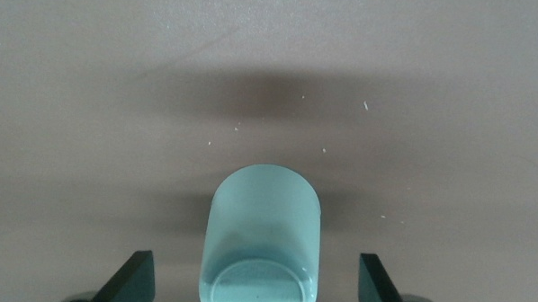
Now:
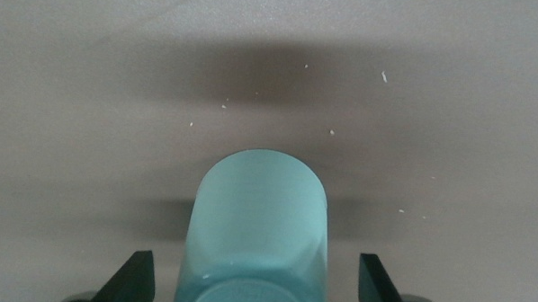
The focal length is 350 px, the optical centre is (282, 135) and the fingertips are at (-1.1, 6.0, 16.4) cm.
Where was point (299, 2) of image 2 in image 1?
[297, 47]
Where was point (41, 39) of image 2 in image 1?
[93, 75]
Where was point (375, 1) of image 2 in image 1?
[358, 46]
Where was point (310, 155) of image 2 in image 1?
[306, 169]
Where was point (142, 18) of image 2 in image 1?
[173, 59]
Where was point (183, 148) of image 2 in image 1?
[202, 163]
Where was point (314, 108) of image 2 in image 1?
[310, 130]
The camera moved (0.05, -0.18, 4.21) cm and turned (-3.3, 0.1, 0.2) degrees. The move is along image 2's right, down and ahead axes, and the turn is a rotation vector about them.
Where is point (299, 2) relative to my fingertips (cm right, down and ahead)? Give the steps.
In image 1: (297, 47)
Lens distortion: small
Without the rotation = (297, 47) rotated by (3.3, -0.1, -0.2) degrees = (296, 25)
Disparity in y = 25 - 2 = 23 px
Pixels from centre = 25 - 135 = -110 px
Depth = (focal length * move down - pixels from centre * move ahead) / disparity = (350 * (-0.18) - (-110) * 4.21) / 23 = (-63 - (-463.1)) / 23 = 400.1 / 23 = 17.4 cm
Right of the camera = (x - centre x) * depth / focal length = (299 - 282) * 17.4 / 350 = 0.8 cm
Down from the camera = (y - centre y) * depth / focal length = (2 - 135) * 17.4 / 350 = -6.6 cm
Offset = (right, down, depth) - fingertips = (0.8, -6.6, 17.4) - (-1.1, 6.0, 16.4) = (1.9, -12.6, 1.0) cm
Is that point where the fingertips would close? no
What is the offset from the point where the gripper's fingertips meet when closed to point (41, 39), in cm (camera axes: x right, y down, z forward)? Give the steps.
In image 1: (93, 75)
Lens distortion: small
Without the rotation = (93, 75) rotated by (3.3, -0.1, -0.2) degrees = (90, 55)
Disparity in x = 90 - 41 = 49 px
Pixels from centre = 90 - 282 = -192 px
Depth = (focal length * move right - pixels from centre * move ahead) / disparity = (350 * 0.05 - (-192) * 4.21) / 49 = (17.5 - (-808.32)) / 49 = 825.82 / 49 = 16.9 cm
Right of the camera: about -11.8 cm
Down from the camera: about -4.7 cm
Offset = (right, down, depth) - fingertips = (-11.8, -4.7, 16.9) - (-1.1, 6.0, 16.4) = (-10.7, -10.7, 0.5) cm
Is that point where the fingertips would close? no
